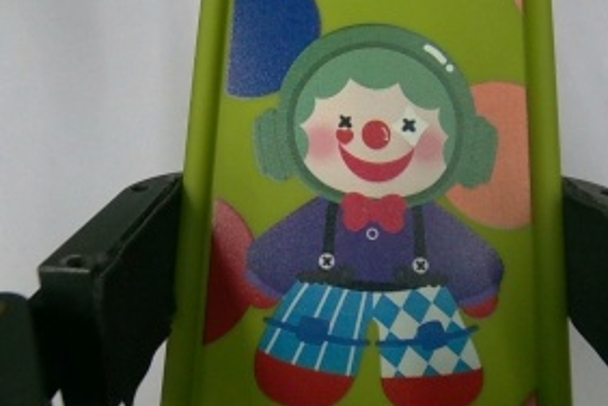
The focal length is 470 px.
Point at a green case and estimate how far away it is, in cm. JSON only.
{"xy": [371, 262], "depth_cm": 8.2}
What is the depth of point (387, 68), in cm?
8.7
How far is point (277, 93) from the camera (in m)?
0.09
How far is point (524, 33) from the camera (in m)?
0.09
